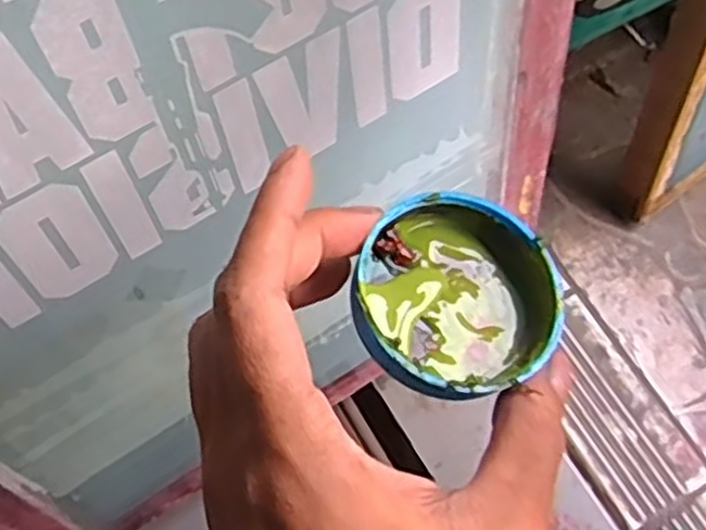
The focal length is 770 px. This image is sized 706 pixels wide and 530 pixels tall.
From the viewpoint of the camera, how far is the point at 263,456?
17.3 cm

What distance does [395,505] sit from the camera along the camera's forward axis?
0.181 m

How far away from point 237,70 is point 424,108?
137mm

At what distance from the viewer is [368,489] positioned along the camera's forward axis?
17.6 cm

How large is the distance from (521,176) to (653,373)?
0.288m

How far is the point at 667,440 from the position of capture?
2.403 feet

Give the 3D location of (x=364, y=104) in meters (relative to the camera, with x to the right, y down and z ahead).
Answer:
(0.003, -0.086, 0.410)

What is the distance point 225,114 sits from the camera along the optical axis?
0.355 meters

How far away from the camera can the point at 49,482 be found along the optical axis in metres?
0.488

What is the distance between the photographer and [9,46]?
267 millimetres

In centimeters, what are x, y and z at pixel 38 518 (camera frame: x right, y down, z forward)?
(-21.7, 17.3, 51.2)

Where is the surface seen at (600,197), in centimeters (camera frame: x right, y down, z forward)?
(24.7, -7.1, 82.6)

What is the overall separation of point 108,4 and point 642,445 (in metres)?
0.621

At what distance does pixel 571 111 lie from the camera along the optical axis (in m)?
0.862

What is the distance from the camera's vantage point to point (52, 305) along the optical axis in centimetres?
37.6

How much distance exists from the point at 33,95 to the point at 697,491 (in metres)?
0.657
